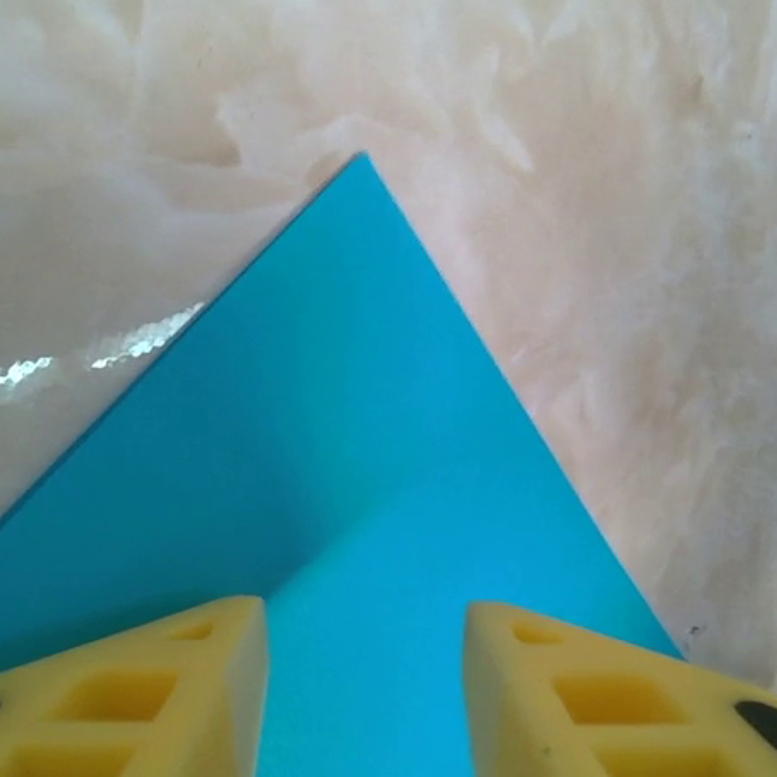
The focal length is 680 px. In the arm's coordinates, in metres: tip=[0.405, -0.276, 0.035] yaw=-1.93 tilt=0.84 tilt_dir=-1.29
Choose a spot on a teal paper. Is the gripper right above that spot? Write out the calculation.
Teal paper: pixel (327, 452)
Going straight down, the gripper lands at: (311, 609)
Gap right in the image ≈ 0.003 m
Gap up in the image ≈ 0.024 m
Image right, in the arm's axes = (cos(yaw), sin(yaw)) = (cos(-1.93), sin(-1.93)) = (-0.352, -0.936)
Image up, in the arm's axes = (-sin(yaw), cos(yaw)) = (0.936, -0.352)
Move = gap right · image right + gap up · image up = 0.003 · (-0.352, -0.936) + 0.024 · (0.936, -0.352) = (0.021, -0.011) m
New position = tip + move = (0.405, -0.276) + (0.021, -0.011) = (0.426, -0.287) m
Distance to move = √(0.021² + (-0.011)²) = 0.024 m
Lined up (within 0.02 m)? 0.024 ≥ 0.02, so no
